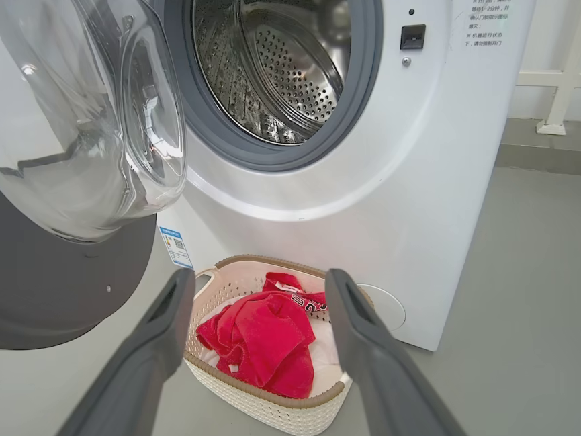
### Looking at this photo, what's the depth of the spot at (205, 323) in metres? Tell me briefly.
0.536 meters.

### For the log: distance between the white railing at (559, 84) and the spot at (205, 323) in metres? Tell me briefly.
~1.212 meters

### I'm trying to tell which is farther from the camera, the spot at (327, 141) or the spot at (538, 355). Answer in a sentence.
The spot at (538, 355) is more distant.

